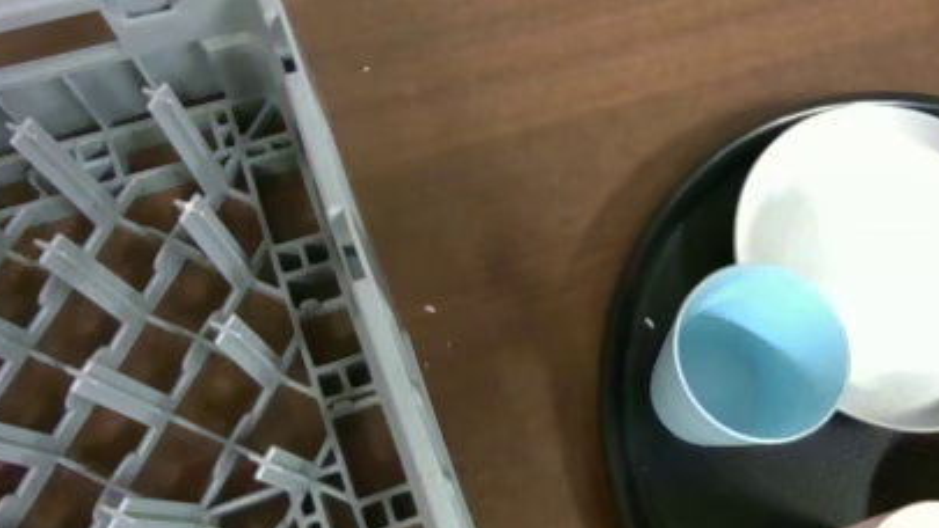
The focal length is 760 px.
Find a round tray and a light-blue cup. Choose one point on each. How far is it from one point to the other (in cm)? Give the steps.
Round tray: pixel (726, 508), depth ≈ 38.0 cm
Light-blue cup: pixel (752, 362), depth ≈ 36.9 cm
Difference across the image ≈ 7.4 cm
Depth difference = 38.0 − 36.9 = 1.1 cm
Distance = √(difference across the image² + depth difference²) = √(7.4² + 1.1²) = 7.5 cm
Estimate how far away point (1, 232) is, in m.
0.355
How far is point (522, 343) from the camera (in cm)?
39.5
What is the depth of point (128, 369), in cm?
36.1
